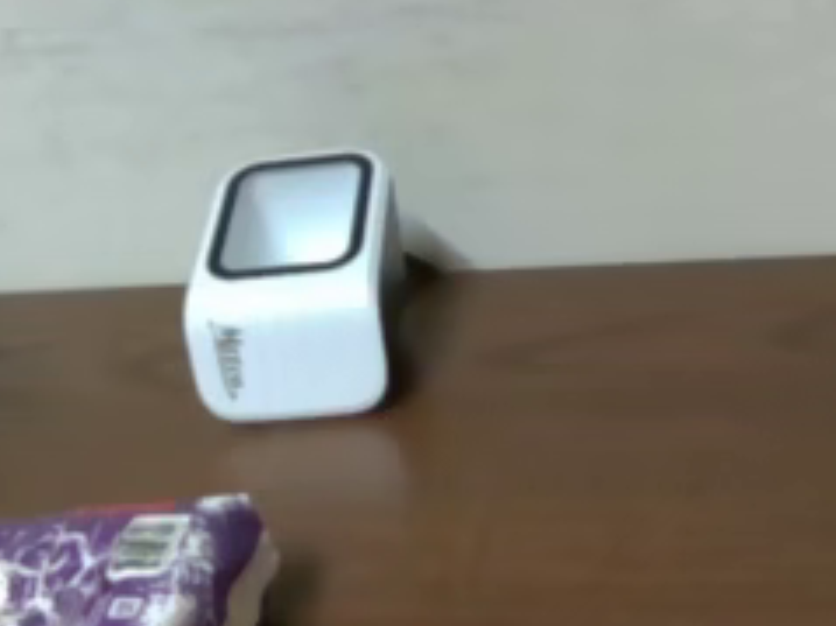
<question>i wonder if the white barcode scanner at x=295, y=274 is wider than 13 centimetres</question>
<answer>No</answer>
